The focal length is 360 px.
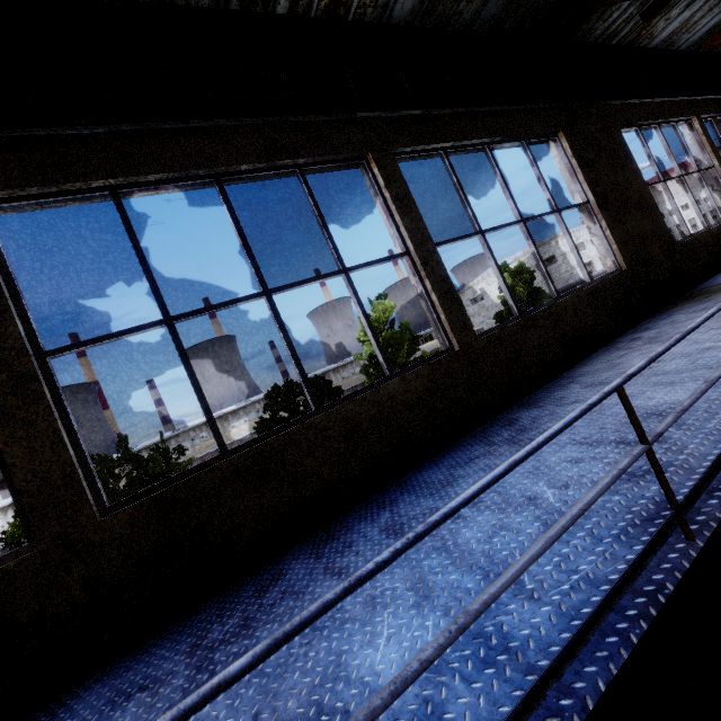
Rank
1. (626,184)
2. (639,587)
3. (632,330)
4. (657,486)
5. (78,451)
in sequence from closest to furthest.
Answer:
1. (639,587)
2. (657,486)
3. (78,451)
4. (632,330)
5. (626,184)

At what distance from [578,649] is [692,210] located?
83.4m

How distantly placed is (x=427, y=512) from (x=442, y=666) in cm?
130

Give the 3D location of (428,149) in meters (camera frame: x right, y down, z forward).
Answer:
(0.93, -2.89, 4.93)

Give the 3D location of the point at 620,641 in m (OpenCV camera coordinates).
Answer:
(0.83, 0.89, 1.15)

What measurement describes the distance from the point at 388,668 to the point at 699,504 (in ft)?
4.90

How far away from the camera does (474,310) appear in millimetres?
58281

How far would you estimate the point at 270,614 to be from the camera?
2197 millimetres

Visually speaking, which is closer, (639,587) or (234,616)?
(639,587)

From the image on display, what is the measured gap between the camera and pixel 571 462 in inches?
95.0

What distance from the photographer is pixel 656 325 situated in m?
5.35

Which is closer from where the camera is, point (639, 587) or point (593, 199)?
point (639, 587)

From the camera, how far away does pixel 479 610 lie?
0.96 metres

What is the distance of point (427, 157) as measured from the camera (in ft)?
16.9

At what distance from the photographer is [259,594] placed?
252cm

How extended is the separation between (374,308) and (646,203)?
54.7 feet

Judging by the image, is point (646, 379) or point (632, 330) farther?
point (632, 330)

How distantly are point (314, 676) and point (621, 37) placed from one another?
11886 mm

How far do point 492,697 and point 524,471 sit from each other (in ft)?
5.40

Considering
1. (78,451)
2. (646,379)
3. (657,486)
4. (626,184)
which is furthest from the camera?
(626,184)

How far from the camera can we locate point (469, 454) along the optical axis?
3424 millimetres

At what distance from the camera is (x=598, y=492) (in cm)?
124

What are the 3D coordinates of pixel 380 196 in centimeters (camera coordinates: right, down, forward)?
(24, -201, 443)
